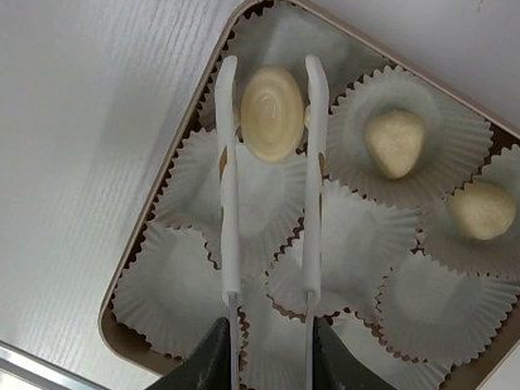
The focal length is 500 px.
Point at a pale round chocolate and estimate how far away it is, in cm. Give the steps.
Position in the image: (480, 207)
Opposite edges: (458, 228), (506, 193)
Apparent size = sqrt((506 - 458)^2 + (228 - 193)^2) = 59 px
Physical size ≈ 2.9 cm
Depth = focal length * physical size / apparent size = 500 * 2.9 / 59 = 24.6 cm
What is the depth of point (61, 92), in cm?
25.4
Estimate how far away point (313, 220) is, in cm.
15.7
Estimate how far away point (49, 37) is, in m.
0.244
